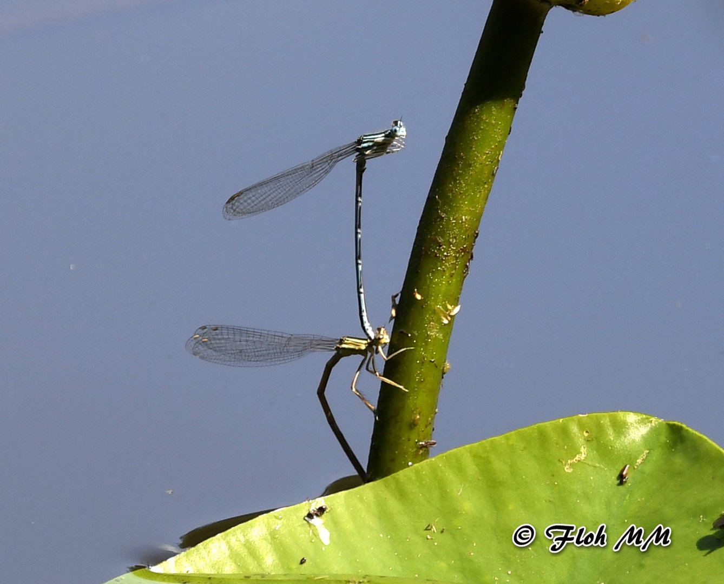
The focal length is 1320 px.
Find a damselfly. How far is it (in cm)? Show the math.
Location: (288, 351)
Endpoints: (195, 333), (405, 390)
Size in pixels = √((405 - 195)² + (390 - 333)²) = 218 px
Real size ≈ 3.2 cm
Distance from the camera = focal length · real size / size in pixels = 1320 · 3.2 / 218 = 19.4 cm
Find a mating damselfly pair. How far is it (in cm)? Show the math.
Location: (299, 346)
Endpoints: (328, 152), (357, 470)
Size in pixels = √((357 - 328)² + (470 - 152)²) = 319 px
Real size ≈ 4.7 cm
Distance from the camera = focal length · real size / size in pixels = 1320 · 4.7 / 319 = 19.4 cm
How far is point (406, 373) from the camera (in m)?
0.132
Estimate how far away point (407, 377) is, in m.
0.132
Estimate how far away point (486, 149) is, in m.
0.126
